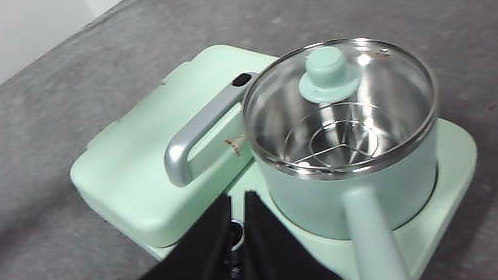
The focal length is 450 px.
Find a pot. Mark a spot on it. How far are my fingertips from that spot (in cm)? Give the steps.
Where the fingertips would meet: at (239, 208), depth ≈ 12.3 cm
Pot: at (340, 113), depth ≈ 40.0 cm
Ahead = object depth − fingertip depth = 40.0 − 12.3 = 27.7 cm
Right of the fingertips ≈ 9.2 cm
Down from the fingertips ≈ -1.7 cm
Straight-line distance = √(ahead² + right² + down²) = √(27.7² + 9.2² + (-1.7)²) = 29.2 cm
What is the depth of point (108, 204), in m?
0.441
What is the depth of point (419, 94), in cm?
35.9
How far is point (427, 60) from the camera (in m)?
0.584
